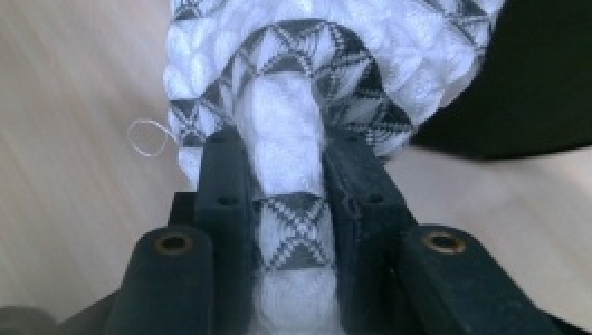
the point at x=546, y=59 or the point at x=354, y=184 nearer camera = point at x=354, y=184
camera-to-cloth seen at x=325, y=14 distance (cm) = 9.6
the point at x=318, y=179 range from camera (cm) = 8.8
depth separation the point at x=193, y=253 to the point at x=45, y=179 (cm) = 14.1
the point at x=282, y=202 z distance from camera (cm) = 8.5
